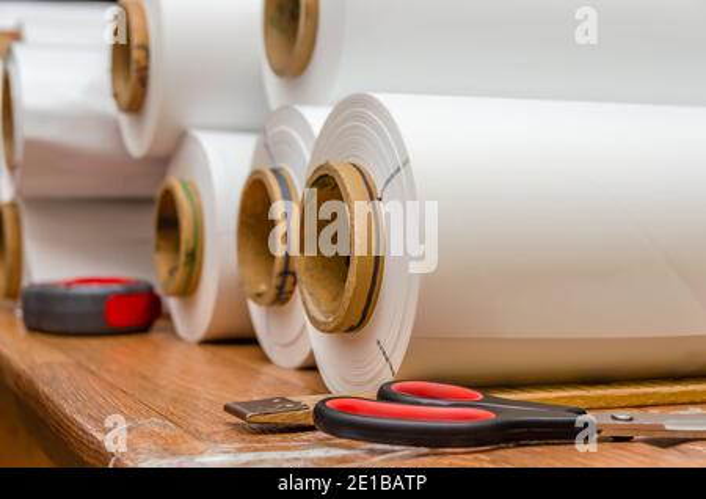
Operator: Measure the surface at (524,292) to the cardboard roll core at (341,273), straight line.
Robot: Approximately 12.9 centimetres
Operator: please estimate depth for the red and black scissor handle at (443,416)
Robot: Approximately 68.3 centimetres
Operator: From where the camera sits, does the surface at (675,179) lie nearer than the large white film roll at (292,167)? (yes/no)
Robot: Yes
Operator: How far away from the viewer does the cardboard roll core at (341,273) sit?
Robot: Approximately 84.9 centimetres
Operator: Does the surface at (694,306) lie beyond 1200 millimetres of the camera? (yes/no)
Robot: No
